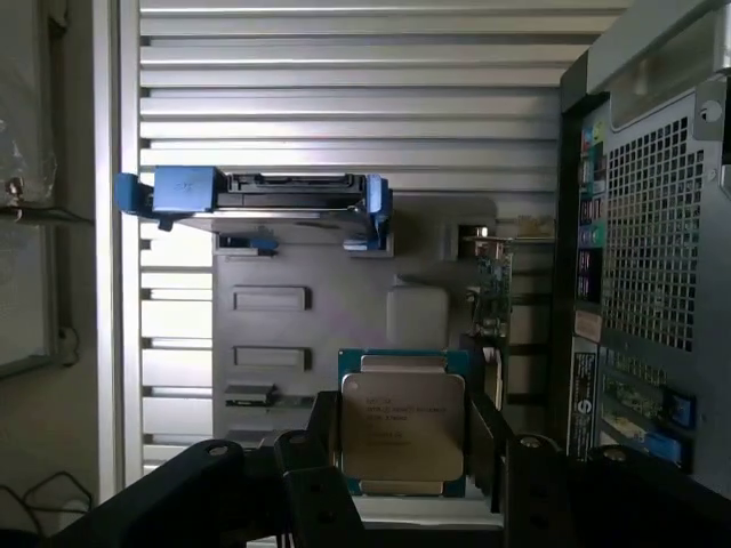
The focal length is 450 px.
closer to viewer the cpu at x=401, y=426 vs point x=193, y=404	The cpu at x=401, y=426
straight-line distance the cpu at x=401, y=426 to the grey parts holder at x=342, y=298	21.2 cm
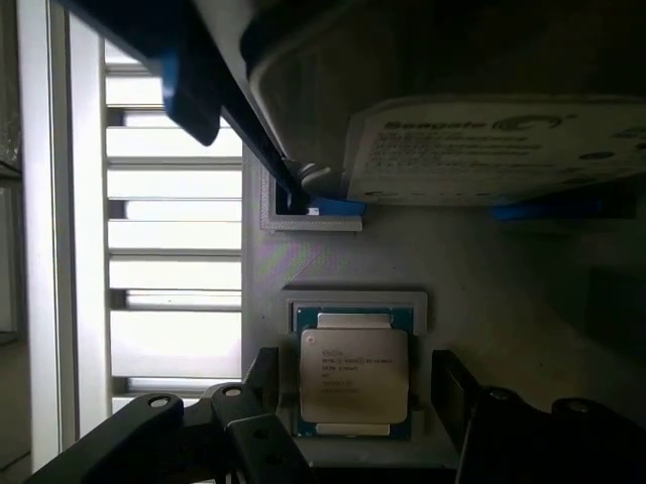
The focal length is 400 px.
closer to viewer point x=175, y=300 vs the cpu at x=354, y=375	The cpu at x=354, y=375
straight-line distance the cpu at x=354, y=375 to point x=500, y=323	6.4 cm
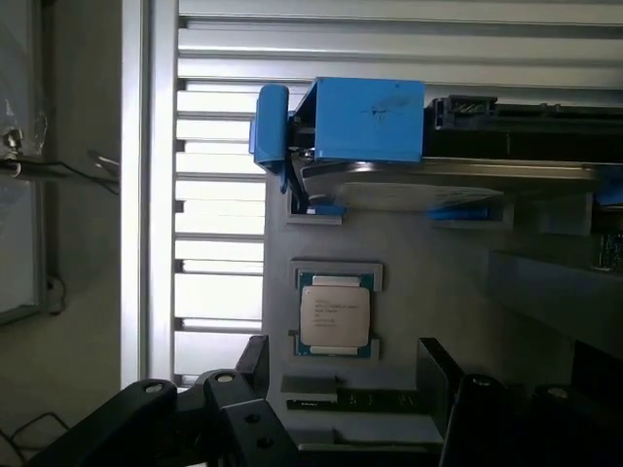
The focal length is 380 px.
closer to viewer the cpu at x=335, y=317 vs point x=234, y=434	Point x=234, y=434
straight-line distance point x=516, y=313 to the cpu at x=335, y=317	11.7 cm
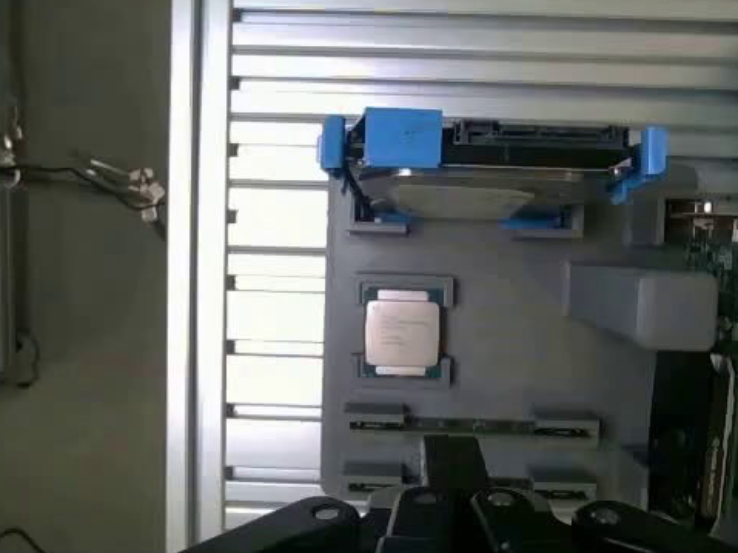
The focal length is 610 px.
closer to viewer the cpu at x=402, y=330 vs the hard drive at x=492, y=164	The hard drive
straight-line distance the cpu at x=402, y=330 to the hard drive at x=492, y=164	15.6 cm
